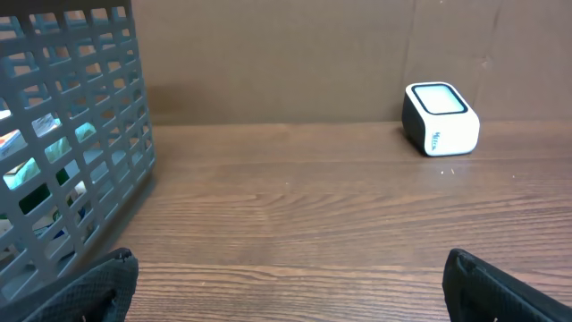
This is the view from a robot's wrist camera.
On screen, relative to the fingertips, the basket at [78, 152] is higher.
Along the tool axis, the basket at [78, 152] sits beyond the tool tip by 16.6 centimeters.
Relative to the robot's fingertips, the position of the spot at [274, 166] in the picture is higher.
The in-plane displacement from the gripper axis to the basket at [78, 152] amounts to 18.9 centimeters left and 3.4 centimeters down.
